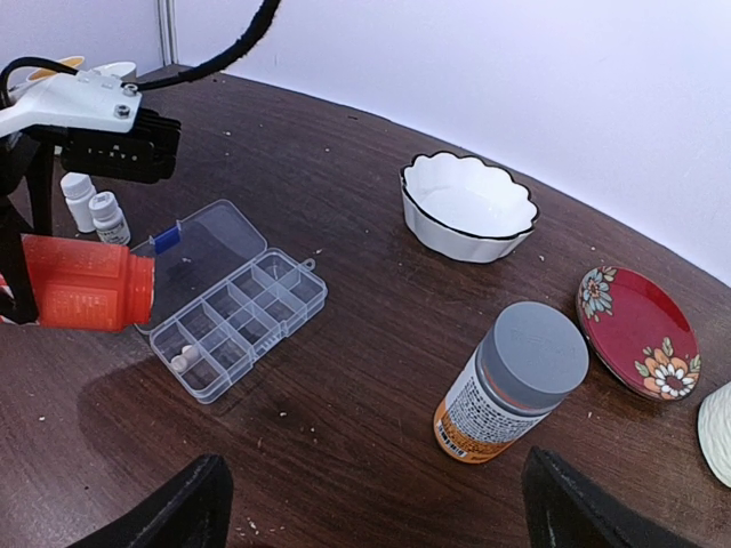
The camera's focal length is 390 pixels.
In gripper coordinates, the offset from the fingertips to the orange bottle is 15.2 cm to the left, 1.1 cm up and 9.2 cm forward.
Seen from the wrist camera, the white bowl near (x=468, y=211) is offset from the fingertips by 10.0 cm to the right.
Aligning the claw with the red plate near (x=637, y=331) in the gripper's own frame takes 25.8 cm to the right and 9.3 cm down.
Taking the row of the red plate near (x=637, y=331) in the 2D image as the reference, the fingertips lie below it.
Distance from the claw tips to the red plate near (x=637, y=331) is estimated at 34.0 cm.
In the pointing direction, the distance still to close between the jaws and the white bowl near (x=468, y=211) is 32.8 cm.
